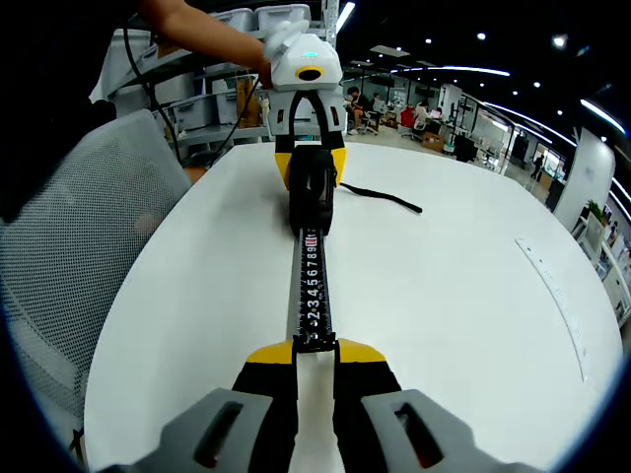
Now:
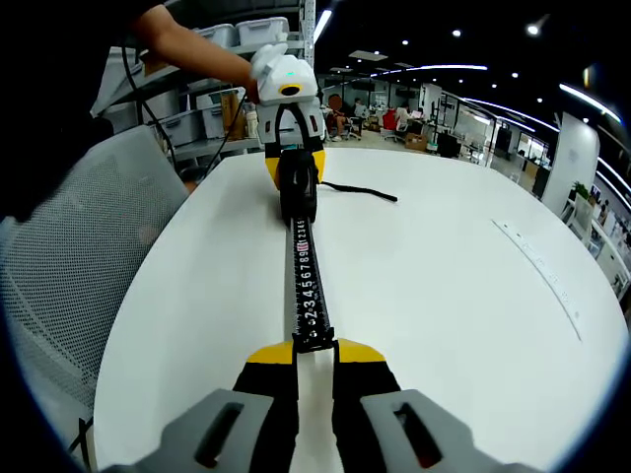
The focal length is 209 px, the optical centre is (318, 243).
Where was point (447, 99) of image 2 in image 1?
[466, 101]
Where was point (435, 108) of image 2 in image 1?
[454, 110]
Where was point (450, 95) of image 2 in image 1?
[469, 97]
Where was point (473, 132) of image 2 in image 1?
[491, 137]
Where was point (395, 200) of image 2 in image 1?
[419, 211]
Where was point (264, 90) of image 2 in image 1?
[278, 72]
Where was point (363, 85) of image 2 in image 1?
[382, 80]
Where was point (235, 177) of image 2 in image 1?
[243, 167]
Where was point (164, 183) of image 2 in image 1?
[166, 171]
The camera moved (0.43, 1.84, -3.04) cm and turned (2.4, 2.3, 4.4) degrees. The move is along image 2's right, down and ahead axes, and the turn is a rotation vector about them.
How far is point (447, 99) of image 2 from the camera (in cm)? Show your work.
Match in image 1: (466, 101)
Lens distortion: too large to triangulate
Depth: about 390.7 cm
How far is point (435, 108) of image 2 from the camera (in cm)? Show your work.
Match in image 1: (454, 110)
Lens distortion: too large to triangulate
Depth: about 386.0 cm
